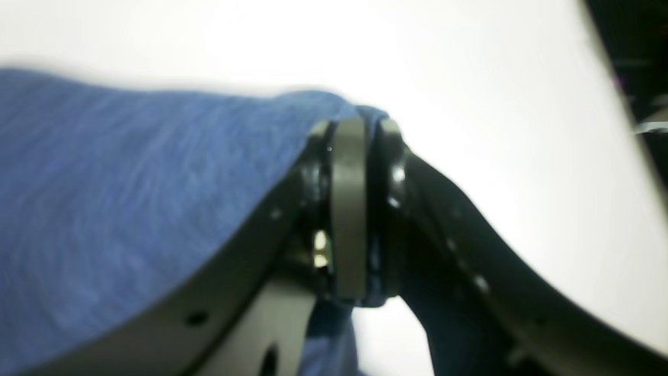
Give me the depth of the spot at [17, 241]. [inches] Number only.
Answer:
8.5
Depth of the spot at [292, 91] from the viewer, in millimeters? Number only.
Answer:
290
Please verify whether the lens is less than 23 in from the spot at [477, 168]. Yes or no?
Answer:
Yes
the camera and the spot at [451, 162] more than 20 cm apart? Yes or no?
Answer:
Yes
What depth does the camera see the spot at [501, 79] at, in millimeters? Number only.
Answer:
334
